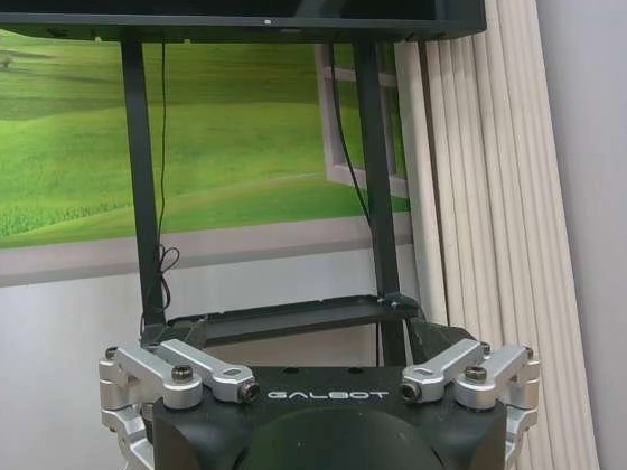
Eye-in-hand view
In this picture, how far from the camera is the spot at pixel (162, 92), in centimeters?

101.6 centimeters

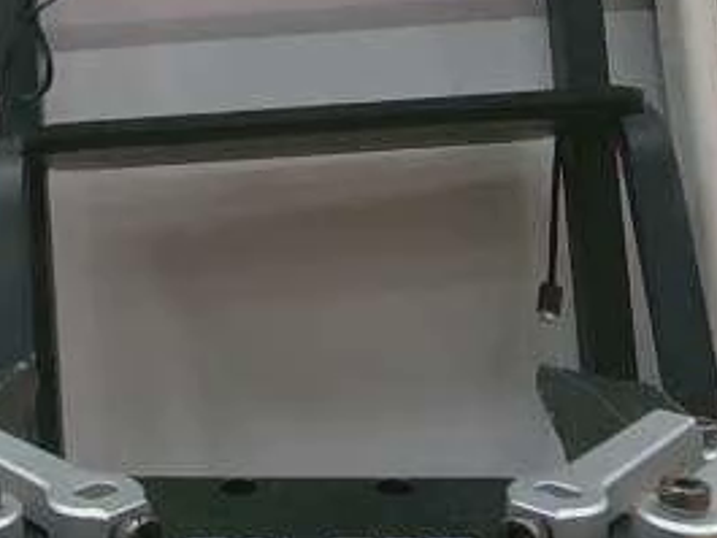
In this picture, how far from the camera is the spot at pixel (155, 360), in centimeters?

107.7 centimeters

